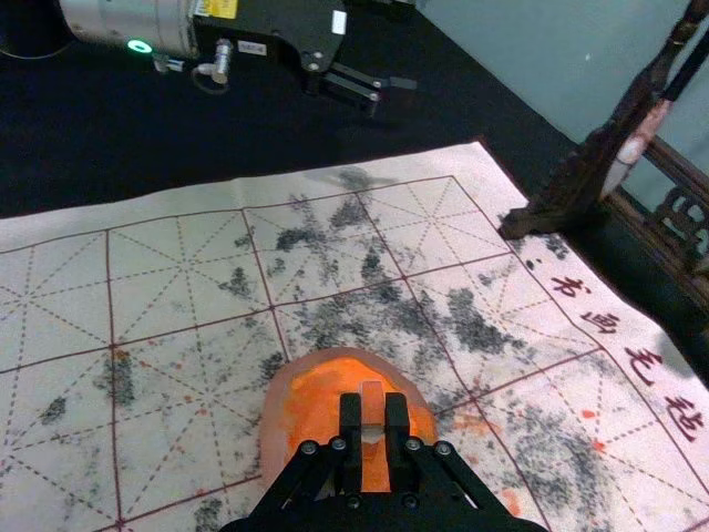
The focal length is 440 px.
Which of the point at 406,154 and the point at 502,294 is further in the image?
the point at 406,154

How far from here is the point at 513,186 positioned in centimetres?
40.2

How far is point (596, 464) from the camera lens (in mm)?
238

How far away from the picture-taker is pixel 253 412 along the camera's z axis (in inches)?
9.63

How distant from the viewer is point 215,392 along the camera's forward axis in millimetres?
250

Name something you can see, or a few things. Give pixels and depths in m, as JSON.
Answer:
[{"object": "block", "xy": [372, 406], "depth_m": 0.153}]

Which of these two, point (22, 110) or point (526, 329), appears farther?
point (22, 110)

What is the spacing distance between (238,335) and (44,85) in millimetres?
360

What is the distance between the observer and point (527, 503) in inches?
8.76

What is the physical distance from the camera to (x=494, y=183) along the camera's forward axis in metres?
0.402

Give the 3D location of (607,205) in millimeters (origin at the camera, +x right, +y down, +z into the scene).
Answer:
(184, -44, 312)

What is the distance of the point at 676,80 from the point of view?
9.61 inches

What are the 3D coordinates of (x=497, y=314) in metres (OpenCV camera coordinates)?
(0.103, 0.034, 0.306)

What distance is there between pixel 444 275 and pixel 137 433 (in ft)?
0.727

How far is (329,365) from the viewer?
0.825ft

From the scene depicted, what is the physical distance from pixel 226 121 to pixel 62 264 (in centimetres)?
20.5

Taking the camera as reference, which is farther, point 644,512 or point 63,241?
point 63,241

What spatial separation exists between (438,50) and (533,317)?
43.1 centimetres
